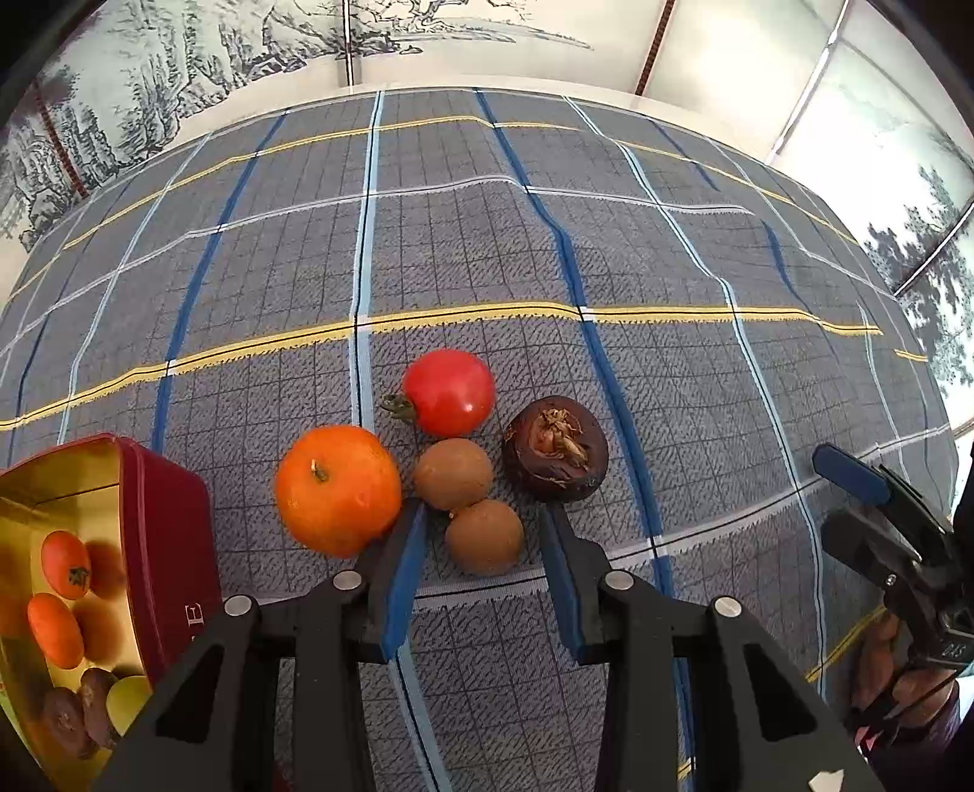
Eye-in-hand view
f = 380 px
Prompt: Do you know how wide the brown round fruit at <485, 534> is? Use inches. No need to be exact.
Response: 1 inch

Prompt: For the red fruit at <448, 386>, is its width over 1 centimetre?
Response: Yes

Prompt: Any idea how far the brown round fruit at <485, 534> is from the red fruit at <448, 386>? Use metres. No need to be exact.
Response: 0.05 metres

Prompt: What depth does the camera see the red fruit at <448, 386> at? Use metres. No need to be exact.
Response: 0.12 metres

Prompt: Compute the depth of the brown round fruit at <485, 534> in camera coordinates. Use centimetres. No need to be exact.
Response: 11 centimetres

